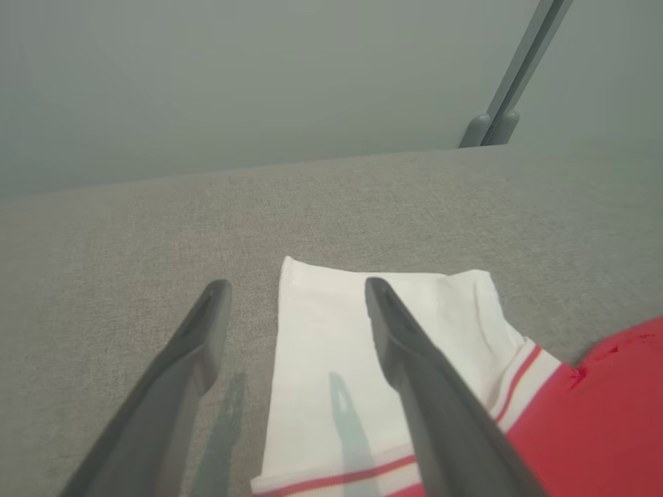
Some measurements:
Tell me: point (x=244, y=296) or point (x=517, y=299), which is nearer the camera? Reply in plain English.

Point (x=244, y=296).

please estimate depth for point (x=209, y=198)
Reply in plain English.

Close to 23.2 centimeters.

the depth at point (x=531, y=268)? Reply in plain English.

It's about 23.3 centimeters away.

